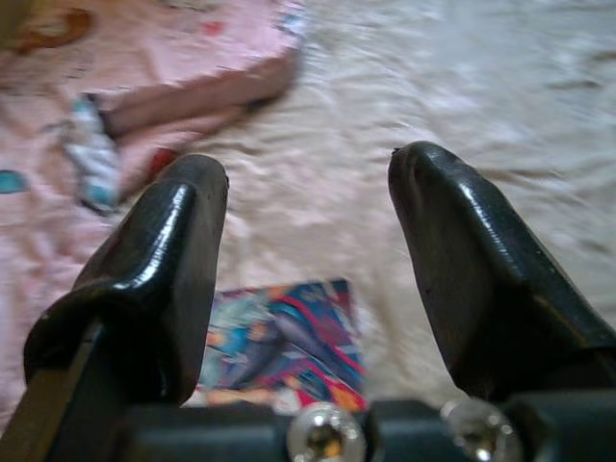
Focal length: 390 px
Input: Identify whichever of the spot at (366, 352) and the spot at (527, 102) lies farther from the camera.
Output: the spot at (527, 102)
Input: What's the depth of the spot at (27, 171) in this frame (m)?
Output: 0.467 m
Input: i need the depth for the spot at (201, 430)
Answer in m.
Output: 0.047 m
